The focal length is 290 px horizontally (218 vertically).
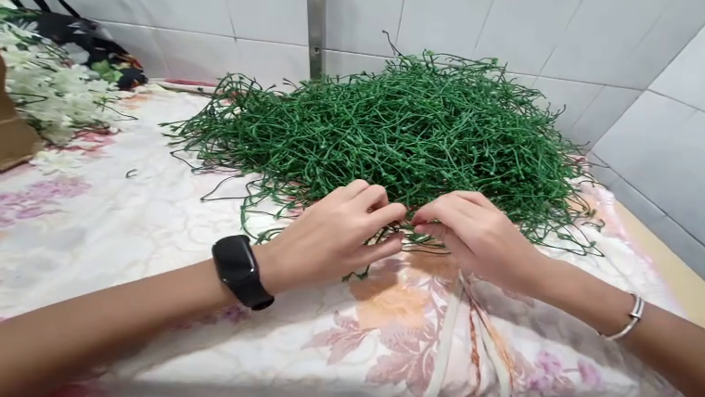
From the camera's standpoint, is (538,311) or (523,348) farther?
(538,311)

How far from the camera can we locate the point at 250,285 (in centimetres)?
19.2

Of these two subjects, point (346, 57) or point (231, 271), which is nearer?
point (231, 271)

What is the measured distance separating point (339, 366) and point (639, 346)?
0.202 m

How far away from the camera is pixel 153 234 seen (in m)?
0.303

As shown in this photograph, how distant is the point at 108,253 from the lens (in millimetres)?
282

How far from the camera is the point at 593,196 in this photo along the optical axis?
0.369 meters

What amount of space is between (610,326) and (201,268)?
287 millimetres

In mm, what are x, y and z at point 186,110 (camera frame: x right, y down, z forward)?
(-285, -203, 553)

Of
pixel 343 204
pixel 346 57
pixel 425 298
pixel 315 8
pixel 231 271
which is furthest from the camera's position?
pixel 346 57

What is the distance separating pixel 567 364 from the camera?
0.661 ft

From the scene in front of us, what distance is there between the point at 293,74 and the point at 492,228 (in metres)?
0.581

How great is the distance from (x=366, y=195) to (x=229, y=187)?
0.207 metres

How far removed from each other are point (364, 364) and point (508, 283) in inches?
4.93

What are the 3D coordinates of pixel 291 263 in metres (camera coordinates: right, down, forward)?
(-0.038, 0.056, 0.197)

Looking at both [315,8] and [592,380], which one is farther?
[315,8]

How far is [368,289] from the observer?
255 millimetres

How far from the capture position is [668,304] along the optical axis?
9.45 inches

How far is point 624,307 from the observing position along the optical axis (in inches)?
7.12

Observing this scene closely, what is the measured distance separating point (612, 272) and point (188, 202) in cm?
46.1

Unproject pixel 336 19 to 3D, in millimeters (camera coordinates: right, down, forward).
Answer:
(-26, -424, 526)

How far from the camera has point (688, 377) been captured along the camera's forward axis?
0.164 metres

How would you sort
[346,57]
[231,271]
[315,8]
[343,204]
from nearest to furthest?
[231,271]
[343,204]
[315,8]
[346,57]
